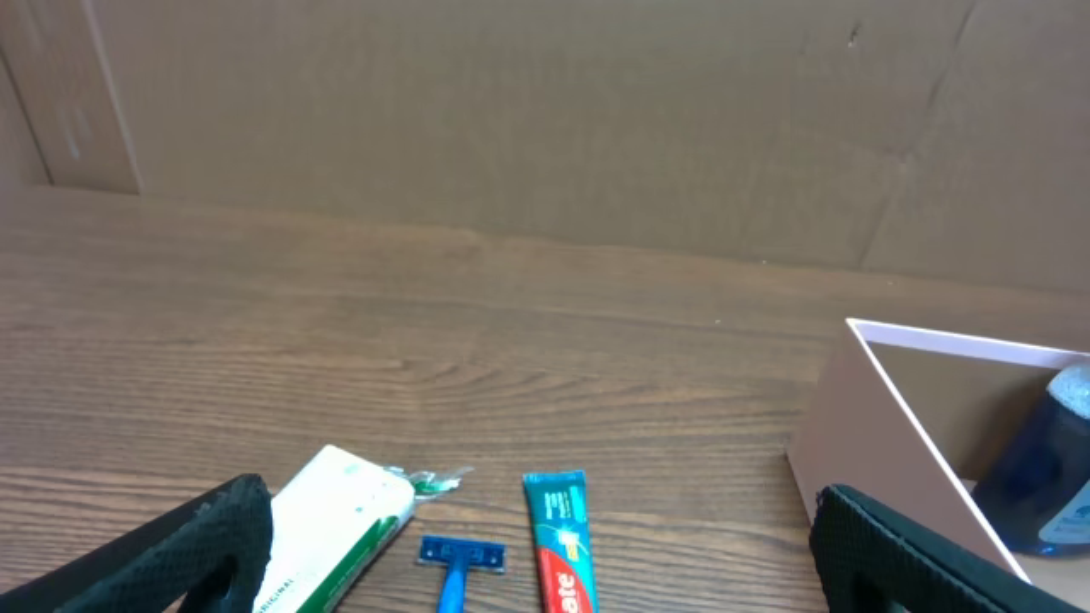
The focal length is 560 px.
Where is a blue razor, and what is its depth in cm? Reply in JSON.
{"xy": [460, 554], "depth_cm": 26.0}
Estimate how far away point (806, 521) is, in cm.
31.2
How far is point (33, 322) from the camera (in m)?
0.390
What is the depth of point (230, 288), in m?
0.459
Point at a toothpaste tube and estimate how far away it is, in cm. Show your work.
Pixel: (554, 491)
Edges: (535, 545), (589, 540)
Apparent size = sqrt((589 - 535)^2 + (545 - 540)^2) = 54 px
Actual size: about 2.6 cm
Depth = focal length * actual size / apparent size = 560 * 2.6 / 54 = 27.0 cm
